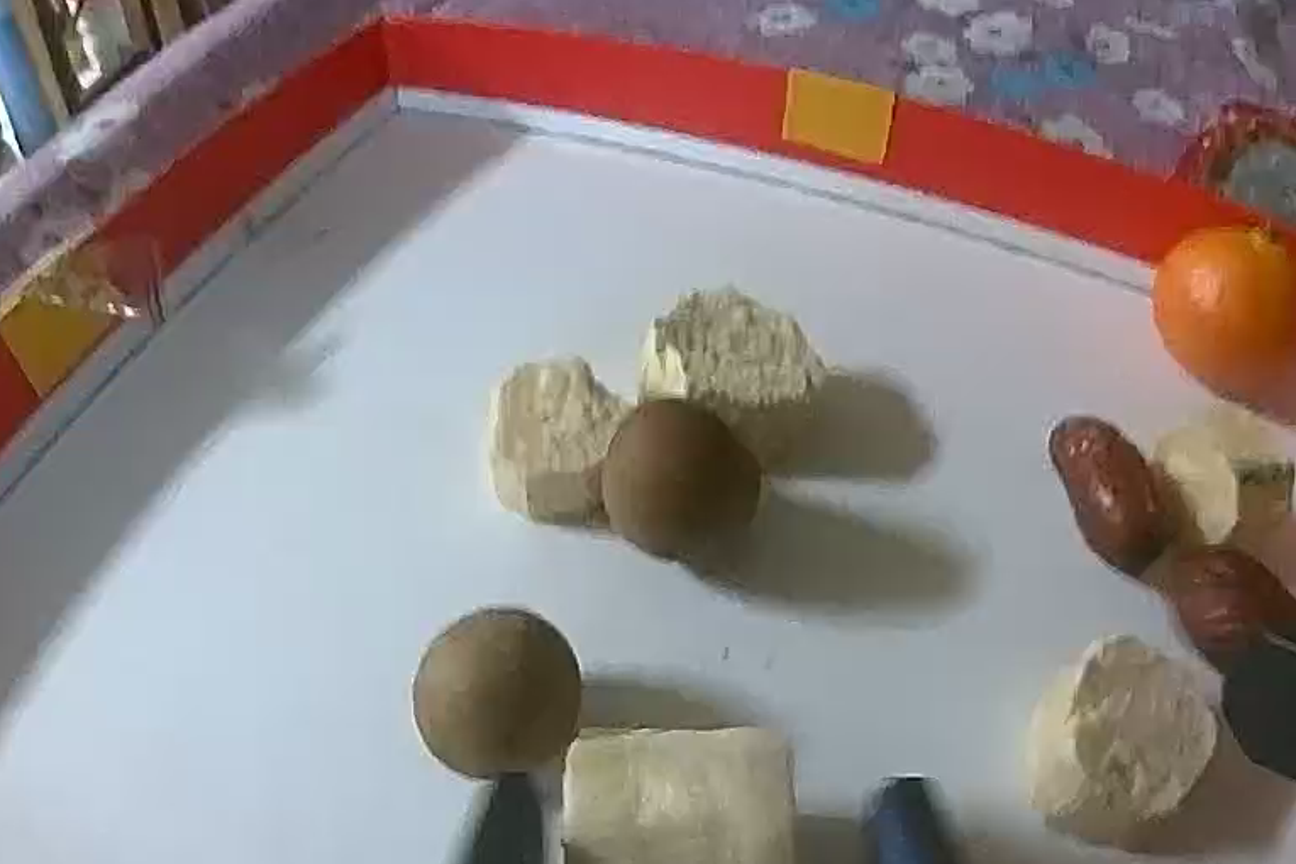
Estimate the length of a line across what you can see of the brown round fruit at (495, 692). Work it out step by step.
Real size: about 2.2 cm
Edges: (412, 692), (580, 692)
Size in pixels = 580 - 412 = 168 px
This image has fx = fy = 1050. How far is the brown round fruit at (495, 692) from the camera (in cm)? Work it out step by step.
Depth = focal length * real size / size in pixels = 1050 * 2.2 / 168 = 13.8 cm
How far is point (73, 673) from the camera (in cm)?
15.0
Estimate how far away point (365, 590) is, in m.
0.16
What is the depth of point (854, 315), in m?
0.20
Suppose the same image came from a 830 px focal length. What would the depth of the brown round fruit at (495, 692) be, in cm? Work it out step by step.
Depth = focal length * real size / size in pixels = 830 * 2.2 / 168 = 10.9 cm
